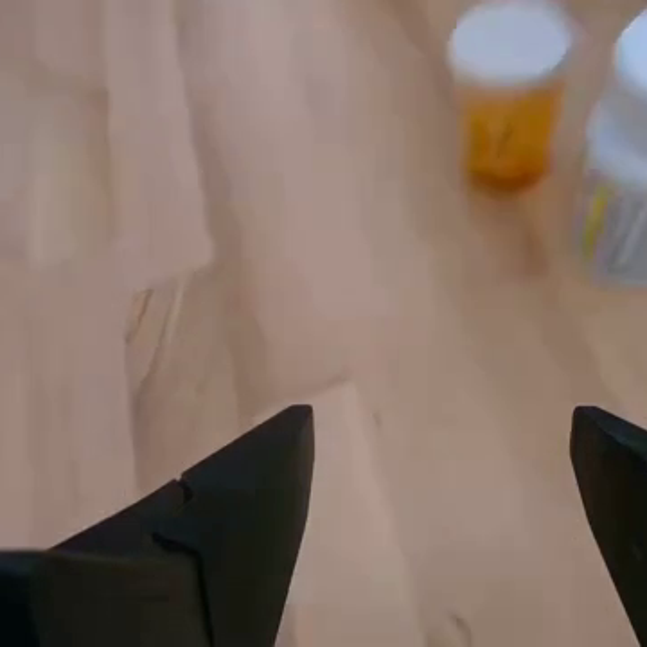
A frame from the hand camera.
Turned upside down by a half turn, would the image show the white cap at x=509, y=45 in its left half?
yes
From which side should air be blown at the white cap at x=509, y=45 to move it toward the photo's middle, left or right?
right
